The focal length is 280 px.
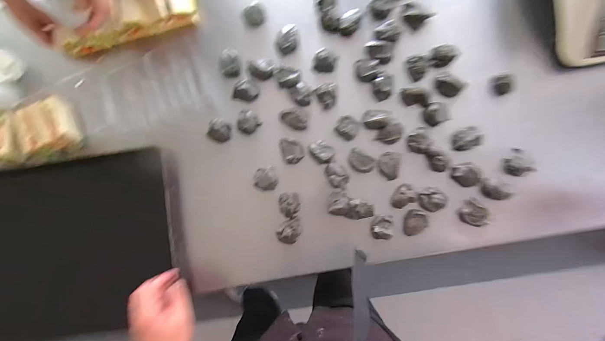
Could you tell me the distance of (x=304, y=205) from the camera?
0.615 metres

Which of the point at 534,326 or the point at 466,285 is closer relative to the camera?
the point at 534,326

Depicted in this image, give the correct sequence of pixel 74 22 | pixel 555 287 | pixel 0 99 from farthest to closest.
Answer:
1. pixel 555 287
2. pixel 0 99
3. pixel 74 22

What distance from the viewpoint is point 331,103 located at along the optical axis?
1.958 ft

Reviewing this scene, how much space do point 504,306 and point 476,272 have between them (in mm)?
163

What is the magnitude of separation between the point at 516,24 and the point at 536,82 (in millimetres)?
146

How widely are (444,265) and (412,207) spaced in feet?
3.227

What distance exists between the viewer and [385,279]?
55.90 inches

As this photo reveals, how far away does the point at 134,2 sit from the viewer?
23.96 inches

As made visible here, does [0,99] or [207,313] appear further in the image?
[207,313]

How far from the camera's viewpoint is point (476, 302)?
1273 mm

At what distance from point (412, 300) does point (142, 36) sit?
154.3 cm

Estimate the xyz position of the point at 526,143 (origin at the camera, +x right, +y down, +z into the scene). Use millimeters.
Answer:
(498, -59, 614)

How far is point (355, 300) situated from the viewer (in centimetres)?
38.5

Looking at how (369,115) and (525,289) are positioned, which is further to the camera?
(525,289)

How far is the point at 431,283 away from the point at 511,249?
38.8cm

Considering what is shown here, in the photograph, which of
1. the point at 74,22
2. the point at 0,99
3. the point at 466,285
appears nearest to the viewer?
the point at 74,22

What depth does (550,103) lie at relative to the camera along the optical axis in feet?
1.992

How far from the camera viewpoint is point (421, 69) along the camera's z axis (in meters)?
0.597

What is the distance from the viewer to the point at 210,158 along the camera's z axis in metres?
0.628

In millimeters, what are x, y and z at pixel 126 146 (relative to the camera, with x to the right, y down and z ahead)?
(-392, -53, 615)

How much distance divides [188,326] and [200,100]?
45.6 cm

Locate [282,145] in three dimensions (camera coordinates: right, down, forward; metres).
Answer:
(-0.042, -0.055, 0.594)
